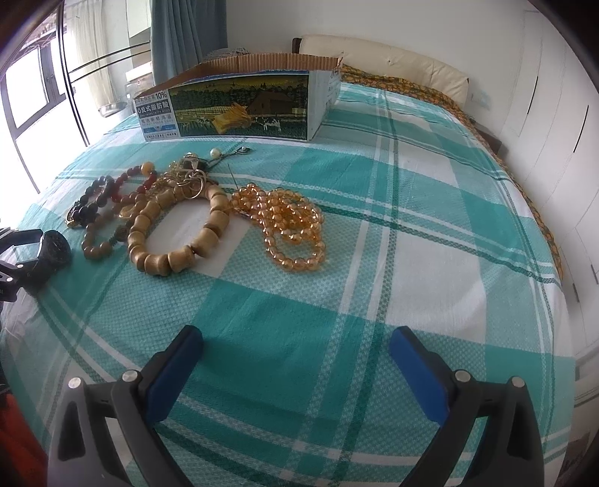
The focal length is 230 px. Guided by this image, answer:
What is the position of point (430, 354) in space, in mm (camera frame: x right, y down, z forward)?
(57, 40, 79)

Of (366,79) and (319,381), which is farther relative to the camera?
(366,79)

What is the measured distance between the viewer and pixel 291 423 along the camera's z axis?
0.278ft

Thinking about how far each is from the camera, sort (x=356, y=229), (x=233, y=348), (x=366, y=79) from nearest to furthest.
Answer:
(x=233, y=348) → (x=356, y=229) → (x=366, y=79)

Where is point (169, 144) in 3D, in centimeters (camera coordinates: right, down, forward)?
(-17.5, -15.9, 25.5)

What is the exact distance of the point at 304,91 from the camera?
187mm

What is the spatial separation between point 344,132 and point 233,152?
14.2 cm

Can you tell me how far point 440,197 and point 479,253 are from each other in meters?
0.07

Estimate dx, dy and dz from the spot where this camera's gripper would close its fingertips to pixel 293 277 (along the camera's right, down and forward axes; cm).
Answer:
(-0.2, -2.6, 0.3)

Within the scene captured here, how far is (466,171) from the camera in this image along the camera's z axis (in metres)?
0.22

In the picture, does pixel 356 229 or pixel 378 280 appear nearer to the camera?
pixel 378 280

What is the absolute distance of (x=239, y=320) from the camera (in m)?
0.12

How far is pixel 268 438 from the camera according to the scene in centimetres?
8.0

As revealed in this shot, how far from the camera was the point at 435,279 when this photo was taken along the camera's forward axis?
130 millimetres

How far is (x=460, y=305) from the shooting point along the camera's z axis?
11.8 centimetres

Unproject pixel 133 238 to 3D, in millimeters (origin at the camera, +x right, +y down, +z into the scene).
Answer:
(-118, -15, 136)

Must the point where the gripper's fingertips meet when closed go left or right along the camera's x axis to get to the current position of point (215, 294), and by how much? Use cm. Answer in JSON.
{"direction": "left", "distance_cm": 4.7}

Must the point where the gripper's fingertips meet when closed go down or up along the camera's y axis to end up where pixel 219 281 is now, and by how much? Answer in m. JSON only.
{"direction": "up", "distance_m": 0.023}

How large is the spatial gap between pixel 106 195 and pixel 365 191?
0.824ft

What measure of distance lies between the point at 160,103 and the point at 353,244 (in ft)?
1.01

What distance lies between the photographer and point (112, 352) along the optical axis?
97 mm

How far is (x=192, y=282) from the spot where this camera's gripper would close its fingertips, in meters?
0.07

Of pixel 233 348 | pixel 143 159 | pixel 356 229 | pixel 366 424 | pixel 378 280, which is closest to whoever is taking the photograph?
pixel 366 424

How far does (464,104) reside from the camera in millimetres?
1366

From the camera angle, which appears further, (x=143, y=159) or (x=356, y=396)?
(x=143, y=159)

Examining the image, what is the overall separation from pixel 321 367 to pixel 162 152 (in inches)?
11.82

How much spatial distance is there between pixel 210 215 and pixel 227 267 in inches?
1.62
